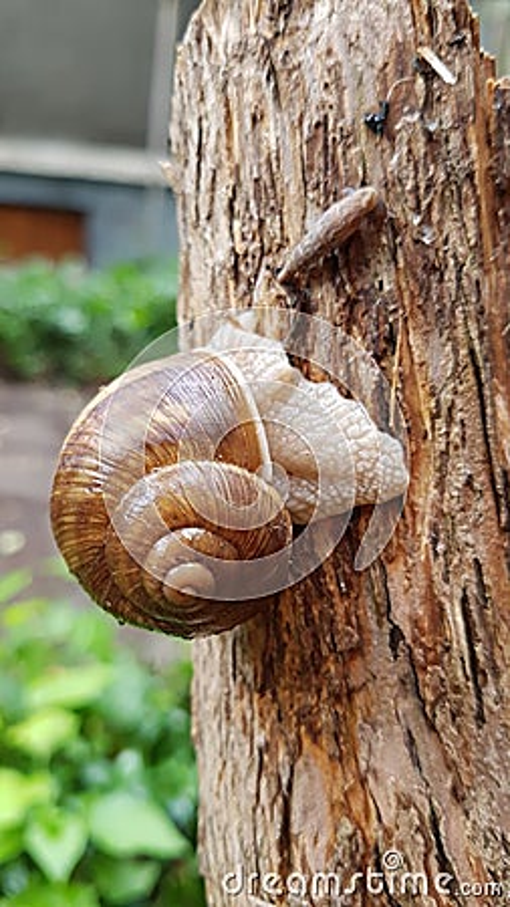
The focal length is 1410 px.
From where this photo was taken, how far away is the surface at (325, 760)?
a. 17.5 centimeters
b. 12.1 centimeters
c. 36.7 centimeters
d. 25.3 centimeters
c

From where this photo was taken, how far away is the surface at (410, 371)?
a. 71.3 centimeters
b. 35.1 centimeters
b

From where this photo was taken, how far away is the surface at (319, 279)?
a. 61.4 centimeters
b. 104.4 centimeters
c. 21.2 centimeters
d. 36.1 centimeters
d

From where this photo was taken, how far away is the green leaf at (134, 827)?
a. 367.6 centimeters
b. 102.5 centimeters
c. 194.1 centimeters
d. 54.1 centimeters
d

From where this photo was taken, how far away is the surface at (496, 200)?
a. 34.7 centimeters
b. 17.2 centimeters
a

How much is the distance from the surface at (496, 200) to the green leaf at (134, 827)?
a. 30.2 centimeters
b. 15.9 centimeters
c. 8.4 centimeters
a

